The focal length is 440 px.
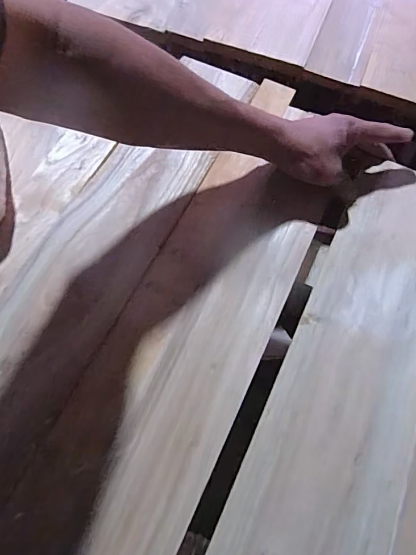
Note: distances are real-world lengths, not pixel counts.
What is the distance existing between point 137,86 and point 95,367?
0.819 feet

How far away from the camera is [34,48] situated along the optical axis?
0.901 ft

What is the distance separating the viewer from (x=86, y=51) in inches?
11.46

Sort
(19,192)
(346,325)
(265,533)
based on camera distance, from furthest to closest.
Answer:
(19,192) → (346,325) → (265,533)

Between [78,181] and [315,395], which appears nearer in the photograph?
[315,395]

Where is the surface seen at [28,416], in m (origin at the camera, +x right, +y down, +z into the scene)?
(-0.148, 0.107, 0.420)

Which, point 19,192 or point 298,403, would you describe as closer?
point 298,403

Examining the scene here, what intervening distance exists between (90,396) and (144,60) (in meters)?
0.287

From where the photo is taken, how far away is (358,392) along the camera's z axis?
15.92 inches

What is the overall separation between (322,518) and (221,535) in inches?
3.19

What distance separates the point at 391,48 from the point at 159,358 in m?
0.494

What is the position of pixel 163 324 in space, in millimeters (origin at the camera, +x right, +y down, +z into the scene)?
(-38, 36, 439)

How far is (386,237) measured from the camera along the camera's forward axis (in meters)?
0.459

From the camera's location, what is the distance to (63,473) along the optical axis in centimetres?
41.2

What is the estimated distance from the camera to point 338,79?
51.3 cm

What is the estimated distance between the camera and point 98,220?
479 millimetres

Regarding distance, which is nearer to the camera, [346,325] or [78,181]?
[346,325]

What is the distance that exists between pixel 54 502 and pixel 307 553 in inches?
8.07

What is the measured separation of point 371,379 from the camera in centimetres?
40.8

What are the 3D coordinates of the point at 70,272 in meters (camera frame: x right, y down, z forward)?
(-0.135, -0.014, 0.462)

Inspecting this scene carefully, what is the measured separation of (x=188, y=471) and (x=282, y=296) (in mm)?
170

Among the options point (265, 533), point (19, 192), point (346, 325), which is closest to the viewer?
point (265, 533)

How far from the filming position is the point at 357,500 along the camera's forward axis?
0.390m
